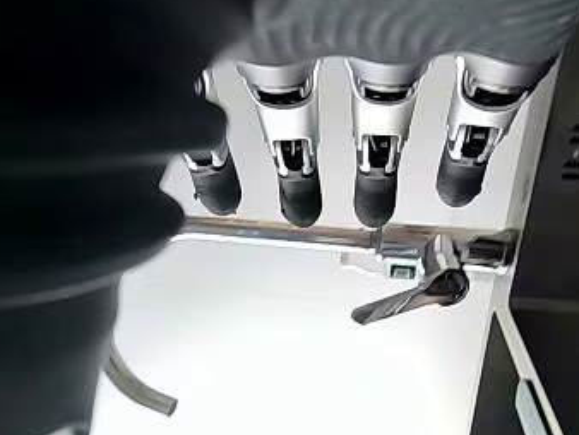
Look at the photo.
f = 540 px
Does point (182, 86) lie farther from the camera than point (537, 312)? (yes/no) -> No.
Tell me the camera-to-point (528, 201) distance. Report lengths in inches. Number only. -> 20.3
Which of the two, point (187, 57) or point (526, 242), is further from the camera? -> point (526, 242)
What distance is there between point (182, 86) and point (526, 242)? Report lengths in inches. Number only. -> 20.5
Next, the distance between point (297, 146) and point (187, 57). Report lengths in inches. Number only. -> 3.8
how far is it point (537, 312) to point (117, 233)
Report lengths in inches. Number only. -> 20.3
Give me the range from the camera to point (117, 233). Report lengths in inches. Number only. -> 2.6
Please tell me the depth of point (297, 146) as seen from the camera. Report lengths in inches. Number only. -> 6.5
